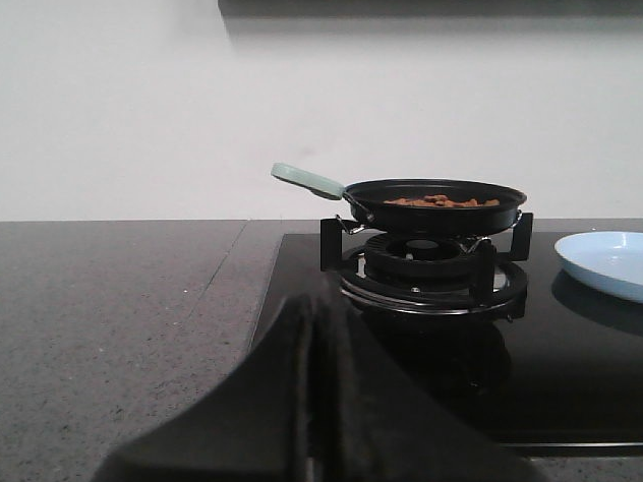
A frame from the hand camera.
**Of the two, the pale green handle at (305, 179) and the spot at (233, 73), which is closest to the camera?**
pale green handle at (305, 179)

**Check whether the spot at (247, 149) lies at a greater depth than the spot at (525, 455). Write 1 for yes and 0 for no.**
1

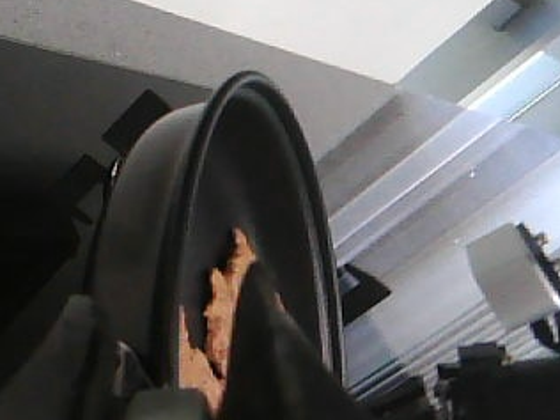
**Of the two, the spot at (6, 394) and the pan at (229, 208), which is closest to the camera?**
spot at (6, 394)

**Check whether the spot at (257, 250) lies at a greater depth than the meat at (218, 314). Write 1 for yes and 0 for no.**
1

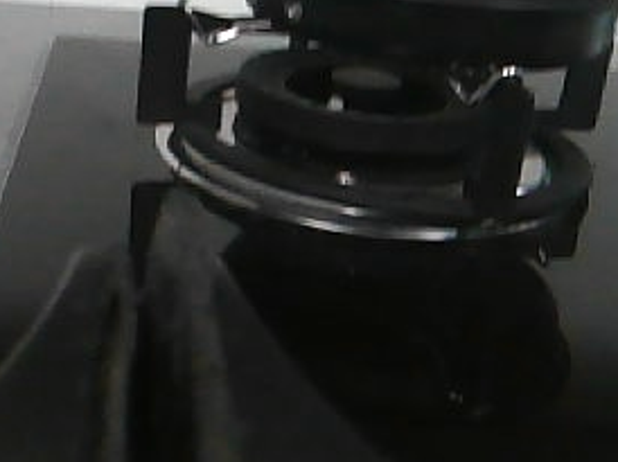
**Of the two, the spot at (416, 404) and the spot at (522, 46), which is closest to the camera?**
spot at (416, 404)

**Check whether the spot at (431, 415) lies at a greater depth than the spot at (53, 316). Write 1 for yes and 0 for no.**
1

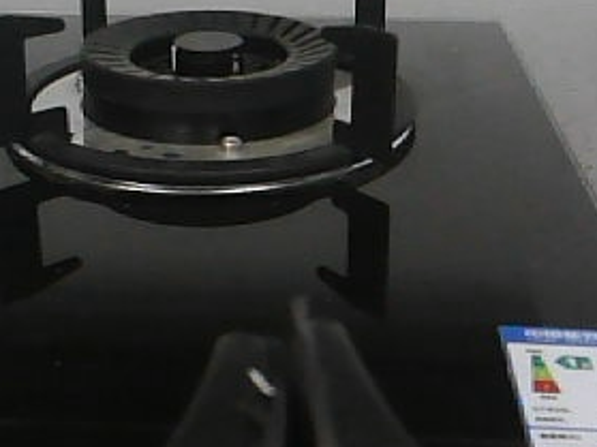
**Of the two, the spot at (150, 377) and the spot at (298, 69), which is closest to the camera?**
spot at (150, 377)

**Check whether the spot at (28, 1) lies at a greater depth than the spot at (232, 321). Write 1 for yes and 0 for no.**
1

